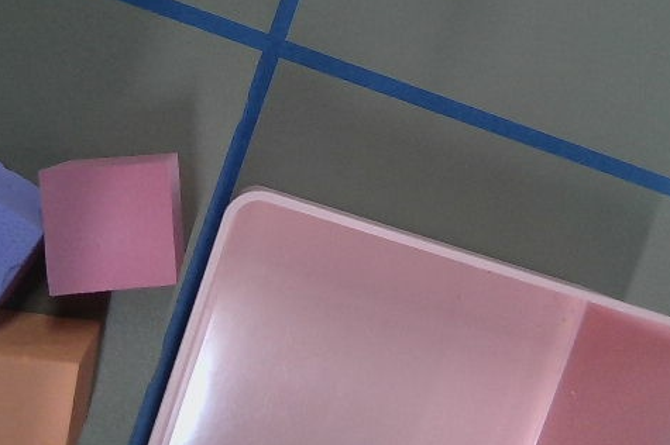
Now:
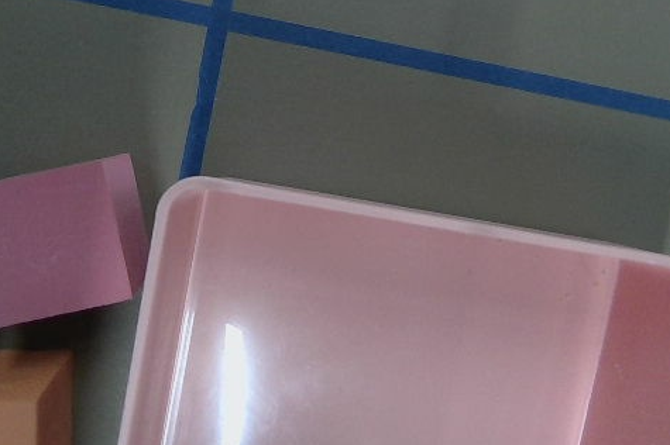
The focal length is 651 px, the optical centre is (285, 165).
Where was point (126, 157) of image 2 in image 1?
[174, 156]
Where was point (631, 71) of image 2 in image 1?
[619, 140]
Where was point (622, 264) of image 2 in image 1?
[588, 305]
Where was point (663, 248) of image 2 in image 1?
[625, 296]
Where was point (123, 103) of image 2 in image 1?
[178, 108]
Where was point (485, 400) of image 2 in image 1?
[457, 409]
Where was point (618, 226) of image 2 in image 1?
[590, 272]
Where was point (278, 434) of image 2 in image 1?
[273, 418]
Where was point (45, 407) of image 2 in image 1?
[82, 370]
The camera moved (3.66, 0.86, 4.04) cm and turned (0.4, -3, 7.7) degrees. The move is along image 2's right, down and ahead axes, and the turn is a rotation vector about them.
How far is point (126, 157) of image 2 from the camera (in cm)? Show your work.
In image 1: (174, 156)
Lens distortion: small
With the camera's turn undone = (174, 156) rotated by (-0.4, 3, -7.7) degrees = (209, 173)
Disparity in x = 209 - 126 = 83 px
Pixels from centre = 209 - 285 = -76 px
Depth = (focal length * move right - pixels from centre * move ahead) / disparity = (651 * 3.66 - (-76) * 4.04) / 83 = (2382.66 - (-307.04)) / 83 = 2689.7 / 83 = 32.4 cm
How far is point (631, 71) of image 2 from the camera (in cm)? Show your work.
In image 1: (619, 140)
Lens distortion: small
With the camera's turn undone = (619, 140) rotated by (-0.4, 3, -7.7) degrees = (657, 96)
Disparity in x = 657 - 631 = 26 px
Pixels from centre = 657 - 285 = 372 px
Depth = (focal length * move right - pixels from centre * move ahead) / disparity = (651 * 3.66 - 372 * 4.04) / 26 = (2382.66 - 1502.88) / 26 = 879.78 / 26 = 33.8 cm
